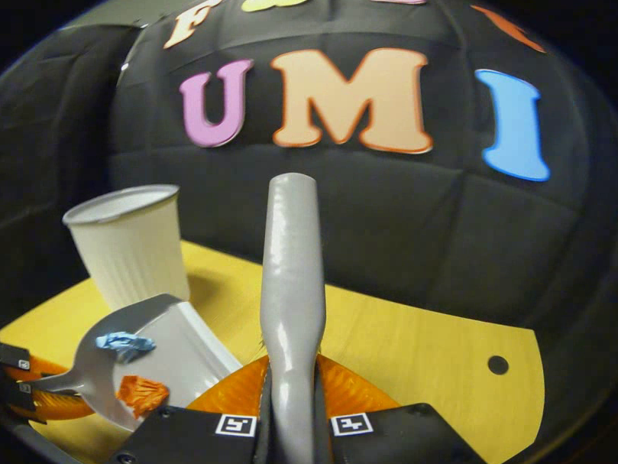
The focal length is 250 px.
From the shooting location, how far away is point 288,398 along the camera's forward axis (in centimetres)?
7.7

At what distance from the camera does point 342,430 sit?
0.05 meters

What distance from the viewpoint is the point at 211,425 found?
5.0 cm

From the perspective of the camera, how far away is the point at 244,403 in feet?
0.23

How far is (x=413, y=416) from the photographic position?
0.05 meters

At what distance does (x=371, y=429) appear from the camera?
0.05m

